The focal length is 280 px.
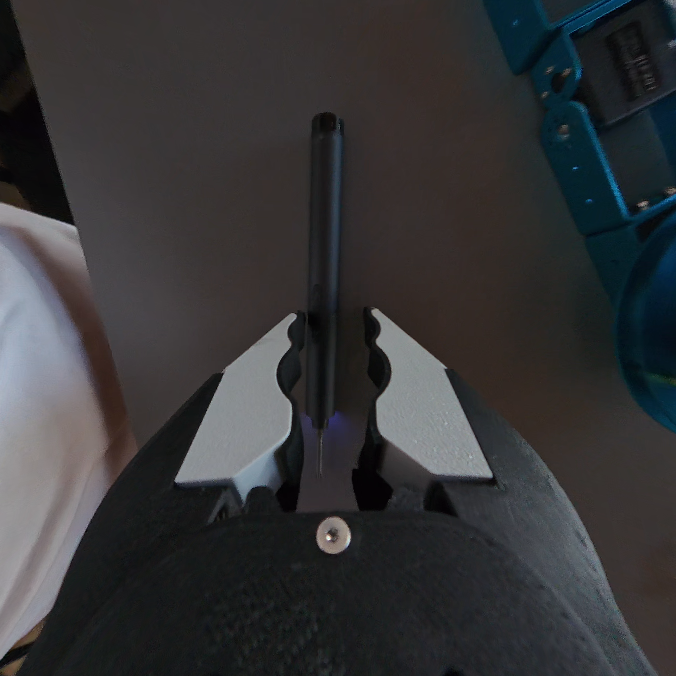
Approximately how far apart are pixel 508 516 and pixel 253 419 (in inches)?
2.44

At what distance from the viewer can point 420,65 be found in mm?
147

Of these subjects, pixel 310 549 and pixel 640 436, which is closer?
pixel 310 549

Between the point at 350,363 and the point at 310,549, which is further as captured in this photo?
the point at 350,363

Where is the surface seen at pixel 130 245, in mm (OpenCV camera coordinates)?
(-117, -52, 160)

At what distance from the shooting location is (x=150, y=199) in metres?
0.16

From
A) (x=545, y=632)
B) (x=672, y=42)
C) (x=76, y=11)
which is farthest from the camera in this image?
(x=76, y=11)

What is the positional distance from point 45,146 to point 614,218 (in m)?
1.12

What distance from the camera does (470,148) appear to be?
150 millimetres

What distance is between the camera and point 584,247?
0.15m

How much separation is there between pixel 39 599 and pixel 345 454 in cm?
18.4

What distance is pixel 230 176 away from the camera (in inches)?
6.10

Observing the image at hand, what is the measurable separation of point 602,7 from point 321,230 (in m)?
0.15

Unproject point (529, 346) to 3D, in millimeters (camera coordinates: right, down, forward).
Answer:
(108, 5, 161)

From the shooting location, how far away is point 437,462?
0.07 m

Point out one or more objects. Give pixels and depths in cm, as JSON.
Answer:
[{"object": "black pen-shaped screwdriver", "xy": [325, 219], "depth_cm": 14.7}, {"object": "blue bracket", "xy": [570, 146], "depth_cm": 13.6}]

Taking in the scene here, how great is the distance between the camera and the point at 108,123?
153 mm

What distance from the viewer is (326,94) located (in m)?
0.15
